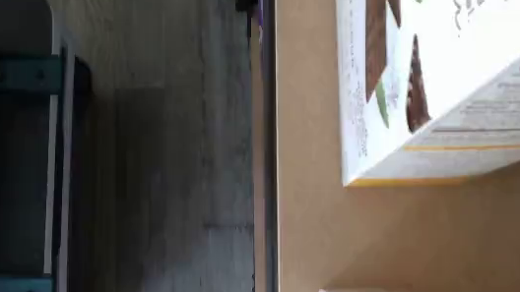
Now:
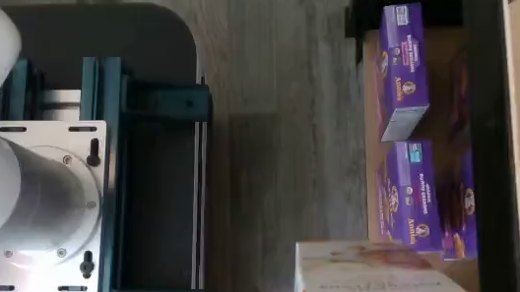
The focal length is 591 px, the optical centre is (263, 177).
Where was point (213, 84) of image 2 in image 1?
[96, 56]
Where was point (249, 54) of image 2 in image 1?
[136, 25]
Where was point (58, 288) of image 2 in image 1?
out of view
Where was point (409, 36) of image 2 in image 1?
hidden
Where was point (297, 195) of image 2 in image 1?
[186, 173]
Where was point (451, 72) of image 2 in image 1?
hidden
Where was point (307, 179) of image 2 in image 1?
[196, 157]
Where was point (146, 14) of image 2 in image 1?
out of view
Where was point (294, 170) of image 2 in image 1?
[183, 148]
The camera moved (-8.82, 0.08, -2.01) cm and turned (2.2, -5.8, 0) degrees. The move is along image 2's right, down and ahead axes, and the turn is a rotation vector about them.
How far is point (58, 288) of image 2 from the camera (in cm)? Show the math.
Match in image 1: out of view, so can't triangulate
Depth ≈ 61.3 cm
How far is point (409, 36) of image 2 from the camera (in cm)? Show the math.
Match in image 1: hidden, so can't triangulate
Depth ≈ 76.0 cm
